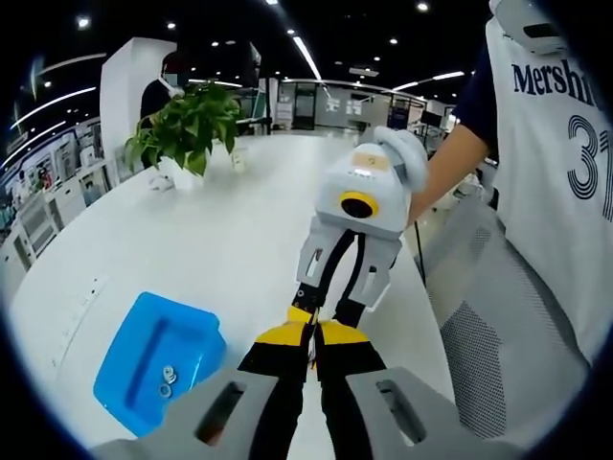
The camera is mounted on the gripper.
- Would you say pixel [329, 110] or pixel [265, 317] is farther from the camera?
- pixel [329, 110]
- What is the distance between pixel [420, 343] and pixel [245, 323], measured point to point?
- around 0.229 metres
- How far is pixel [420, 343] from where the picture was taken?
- around 0.207 metres
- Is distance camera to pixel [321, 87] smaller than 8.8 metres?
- yes
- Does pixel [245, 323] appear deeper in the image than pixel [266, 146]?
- no
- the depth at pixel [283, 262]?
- around 0.331 metres
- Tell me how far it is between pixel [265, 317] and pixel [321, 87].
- around 6.679 metres
